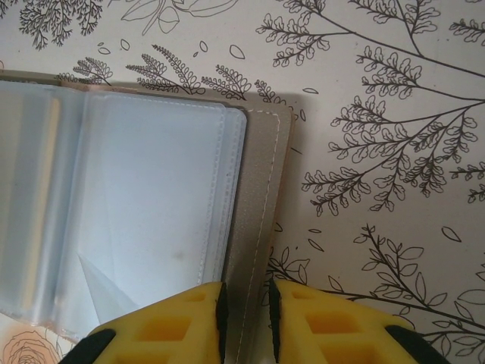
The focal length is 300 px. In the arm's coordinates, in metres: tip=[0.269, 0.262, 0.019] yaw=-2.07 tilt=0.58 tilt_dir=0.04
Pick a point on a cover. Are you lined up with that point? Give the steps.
Cover: pixel (254, 227)
Spot straight below the gripper: (250, 292)
Error right in the image ~ 0.002 m
Error up in the image ~ 0.021 m
Image right, in the arm's axes = (cos(yaw), sin(yaw)) = (cos(-2.07), sin(-2.07)) = (-0.479, -0.878)
Image up, in the arm's axes = (-sin(yaw), cos(yaw)) = (0.878, -0.479)
Move = error right * image right + error up * image up = 0.002 * (-0.479, -0.878) + 0.021 * (0.878, -0.479) = (0.017, -0.012) m
Goal = tip + move = (0.269, 0.262) + (0.017, -0.012) = (0.286, 0.250) m
Distance to move = sqrt(0.017**2 + (-0.012)**2) = 0.021 m
Lined up (within 0.02 m)? 0.021 >= 0.02, so no
